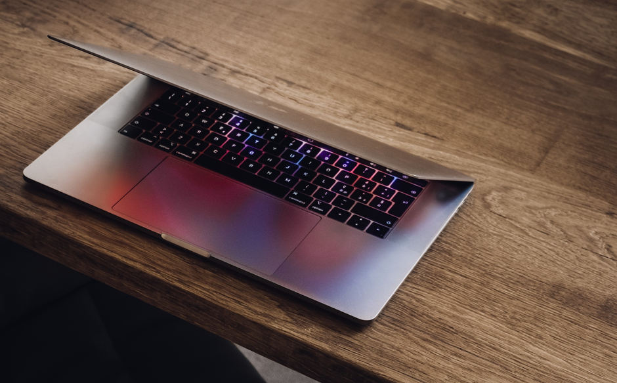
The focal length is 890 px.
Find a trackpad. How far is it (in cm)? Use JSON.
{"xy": [218, 214], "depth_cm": 78.0}
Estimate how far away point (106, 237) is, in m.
0.77
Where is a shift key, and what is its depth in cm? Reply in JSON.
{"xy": [374, 215], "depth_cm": 78.6}
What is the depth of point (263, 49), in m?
0.97
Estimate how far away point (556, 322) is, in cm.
73.8
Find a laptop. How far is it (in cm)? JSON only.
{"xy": [253, 183], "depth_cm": 80.9}
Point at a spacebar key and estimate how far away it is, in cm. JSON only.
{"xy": [242, 176], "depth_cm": 81.5}
